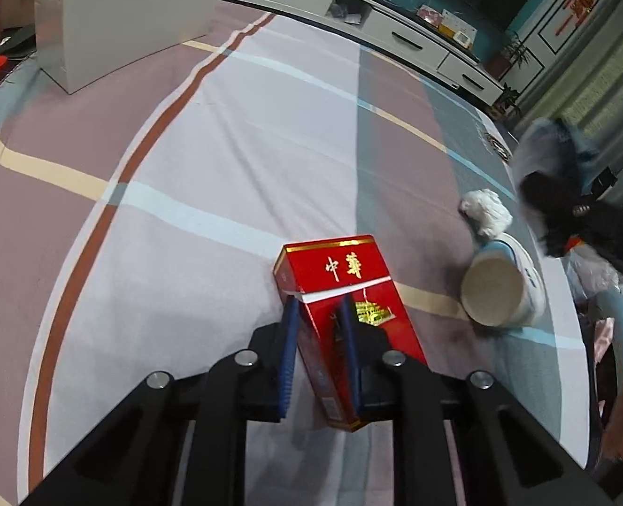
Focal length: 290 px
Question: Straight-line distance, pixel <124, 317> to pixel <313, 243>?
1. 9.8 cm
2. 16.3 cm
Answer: 1

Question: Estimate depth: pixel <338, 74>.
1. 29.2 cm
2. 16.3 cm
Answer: 1

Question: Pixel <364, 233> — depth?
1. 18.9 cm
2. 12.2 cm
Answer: 1

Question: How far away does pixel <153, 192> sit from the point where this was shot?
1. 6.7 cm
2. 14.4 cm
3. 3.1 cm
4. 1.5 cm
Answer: 2

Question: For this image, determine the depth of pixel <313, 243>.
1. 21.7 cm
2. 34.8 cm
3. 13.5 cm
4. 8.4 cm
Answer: 3

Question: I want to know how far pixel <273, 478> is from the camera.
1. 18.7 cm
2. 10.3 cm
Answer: 2

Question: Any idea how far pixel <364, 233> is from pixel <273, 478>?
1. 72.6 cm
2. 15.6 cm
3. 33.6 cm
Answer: 2

